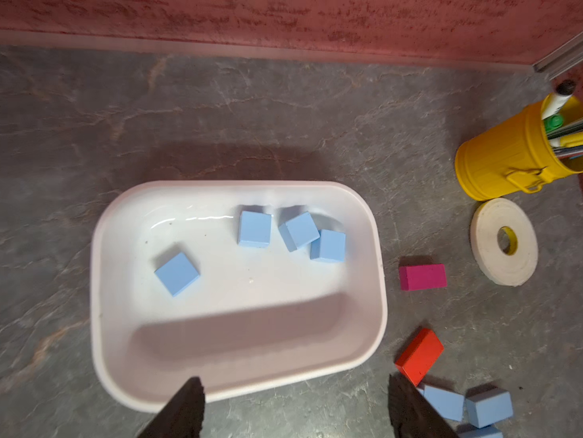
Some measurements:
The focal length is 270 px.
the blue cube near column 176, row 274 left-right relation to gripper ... Left.
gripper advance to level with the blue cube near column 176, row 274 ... 148 mm.
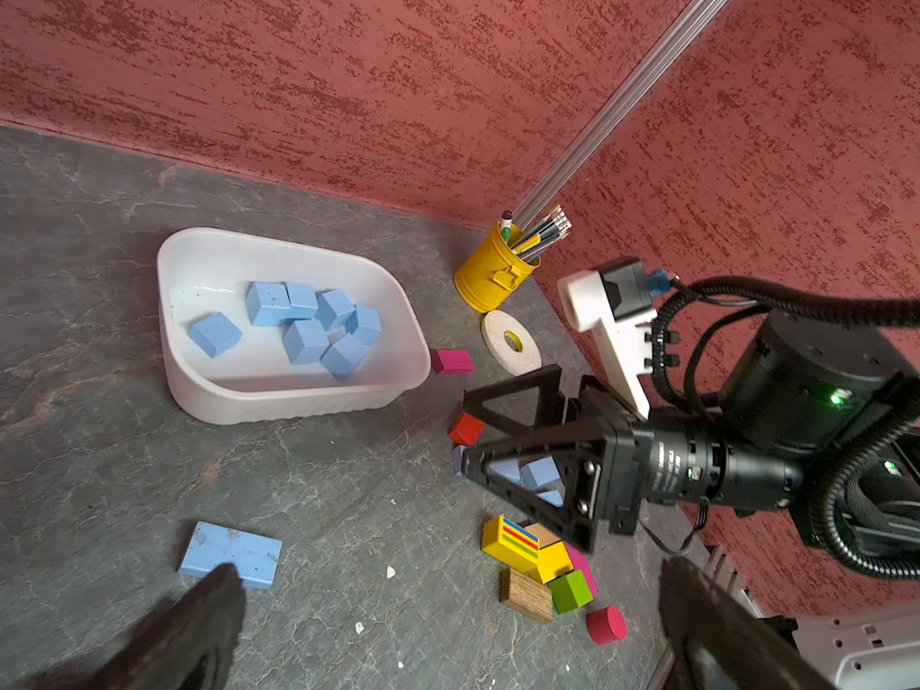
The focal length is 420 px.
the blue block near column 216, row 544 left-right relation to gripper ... Left.
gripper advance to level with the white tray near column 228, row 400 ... 190 mm.
